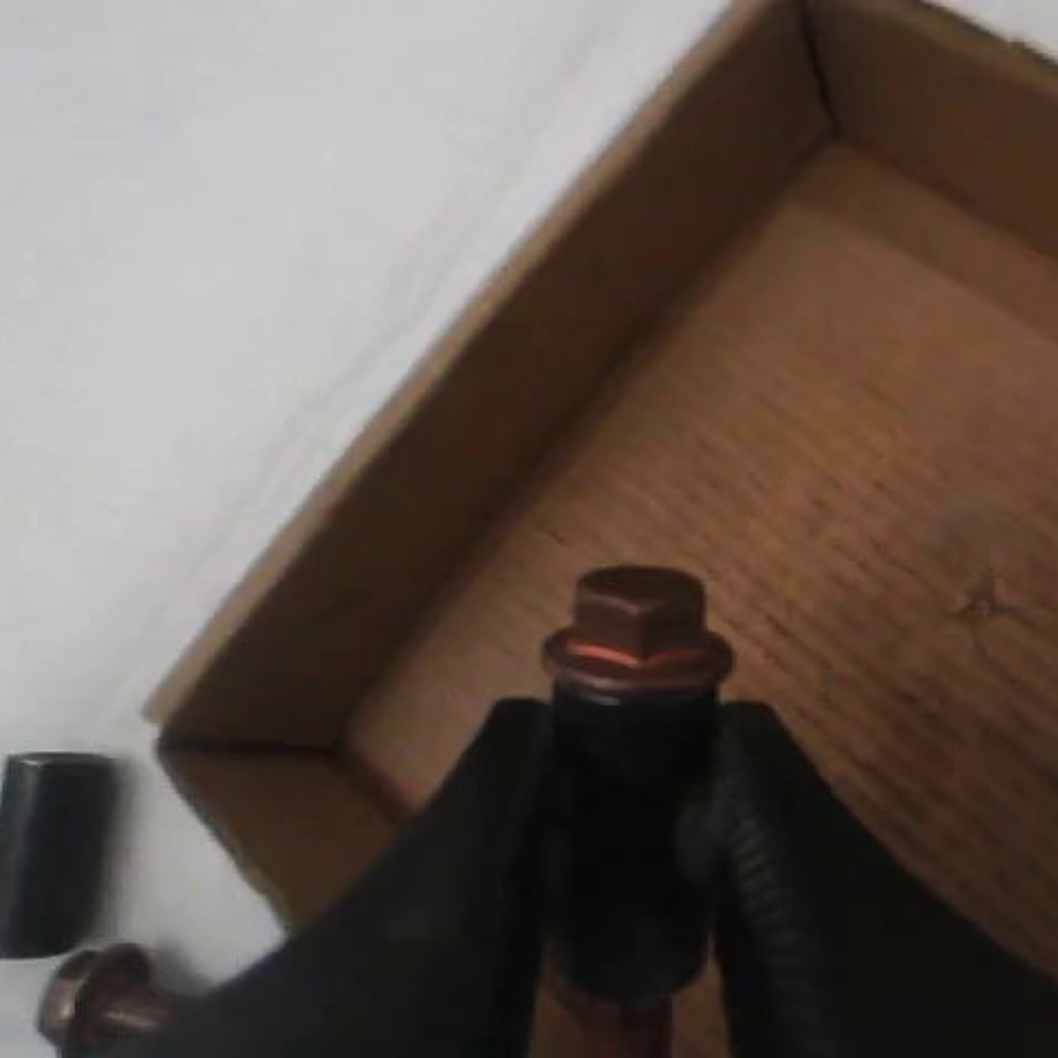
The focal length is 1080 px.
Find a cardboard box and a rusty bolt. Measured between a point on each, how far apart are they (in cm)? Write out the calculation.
Cardboard box: at (486, 422), depth ~ 17.6 cm
Rusty bolt: at (638, 629), depth ~ 10.1 cm
Offset in the image plane ~ 3.4 cm
Depth offset = 17.6 - 10.1 = 7.5 cm
Total distance = sqrt(offset in the image plane**2 + depth offset**2) = sqrt(3.4**2 + 7.5**2) = 8.2 cm
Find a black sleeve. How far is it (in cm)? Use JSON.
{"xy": [633, 847], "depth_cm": 10.3}
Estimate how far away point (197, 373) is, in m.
0.23
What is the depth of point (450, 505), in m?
0.18
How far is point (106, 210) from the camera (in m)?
0.24
